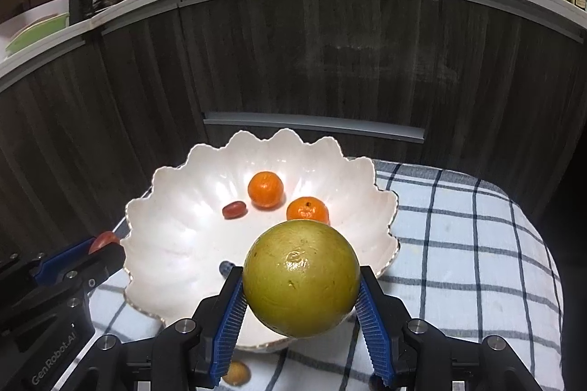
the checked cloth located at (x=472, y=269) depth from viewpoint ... 0.258 metres.
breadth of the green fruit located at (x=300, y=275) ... 0.044 metres.
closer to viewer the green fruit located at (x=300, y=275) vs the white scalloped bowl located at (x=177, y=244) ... The green fruit.
